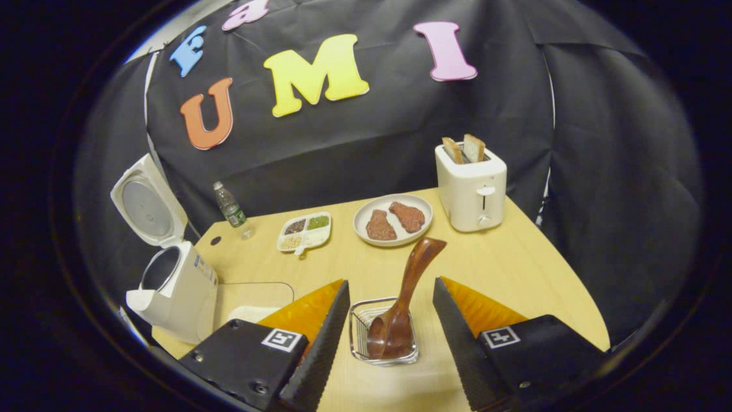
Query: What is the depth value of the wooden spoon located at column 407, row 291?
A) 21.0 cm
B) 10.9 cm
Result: A)
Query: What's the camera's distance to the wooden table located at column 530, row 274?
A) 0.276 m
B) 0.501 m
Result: A)
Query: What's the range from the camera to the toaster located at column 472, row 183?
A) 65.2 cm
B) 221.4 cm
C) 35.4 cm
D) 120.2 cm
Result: C)
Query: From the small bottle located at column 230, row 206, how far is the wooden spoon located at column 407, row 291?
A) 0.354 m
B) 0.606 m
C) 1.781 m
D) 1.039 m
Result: B)
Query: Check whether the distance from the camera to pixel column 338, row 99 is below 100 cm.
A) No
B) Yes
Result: B)
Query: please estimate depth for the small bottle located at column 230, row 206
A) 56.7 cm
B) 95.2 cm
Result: A)
